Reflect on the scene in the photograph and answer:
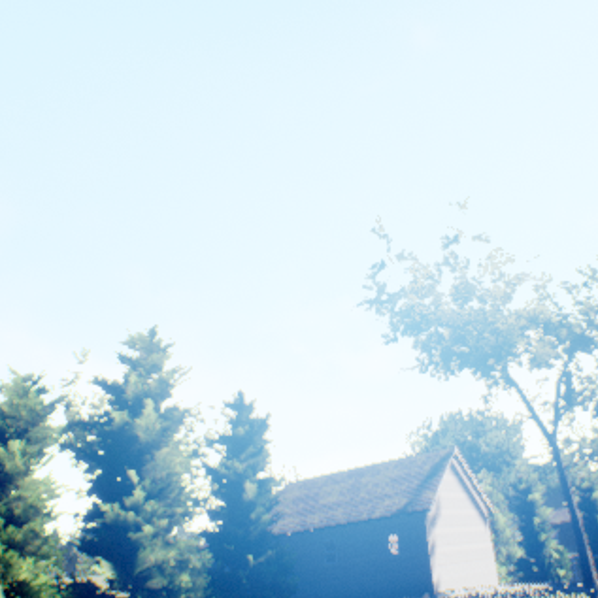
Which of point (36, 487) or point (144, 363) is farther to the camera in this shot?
point (144, 363)

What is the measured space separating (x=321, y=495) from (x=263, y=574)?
18575mm

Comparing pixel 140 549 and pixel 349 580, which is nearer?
pixel 140 549

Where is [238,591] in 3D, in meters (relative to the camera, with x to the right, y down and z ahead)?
(-2.52, 13.65, 28.83)

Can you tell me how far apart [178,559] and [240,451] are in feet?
26.1

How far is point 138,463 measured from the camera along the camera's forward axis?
86.9 feet

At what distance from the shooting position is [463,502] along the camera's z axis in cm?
4277

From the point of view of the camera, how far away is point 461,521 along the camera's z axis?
41653mm

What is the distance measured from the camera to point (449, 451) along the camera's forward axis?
42.8 meters

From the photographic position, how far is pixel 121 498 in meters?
25.8

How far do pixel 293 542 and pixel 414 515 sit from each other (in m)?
10.1

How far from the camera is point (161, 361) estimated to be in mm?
28289

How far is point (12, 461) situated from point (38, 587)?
415 cm

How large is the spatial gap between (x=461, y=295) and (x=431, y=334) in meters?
7.11

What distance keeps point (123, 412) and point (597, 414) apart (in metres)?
26.3

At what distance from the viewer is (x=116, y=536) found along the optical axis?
80.7 ft

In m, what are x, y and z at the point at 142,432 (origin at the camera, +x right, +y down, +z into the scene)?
(-6.00, 5.48, 25.55)

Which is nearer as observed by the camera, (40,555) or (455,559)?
(40,555)

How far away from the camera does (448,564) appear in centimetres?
3841

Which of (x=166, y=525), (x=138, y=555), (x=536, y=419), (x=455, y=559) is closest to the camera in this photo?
(x=138, y=555)

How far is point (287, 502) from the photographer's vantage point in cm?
4874

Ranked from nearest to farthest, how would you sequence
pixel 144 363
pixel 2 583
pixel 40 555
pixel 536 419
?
1. pixel 2 583
2. pixel 40 555
3. pixel 144 363
4. pixel 536 419

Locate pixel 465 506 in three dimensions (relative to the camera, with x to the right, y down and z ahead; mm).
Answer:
(12333, 15369, 42814)
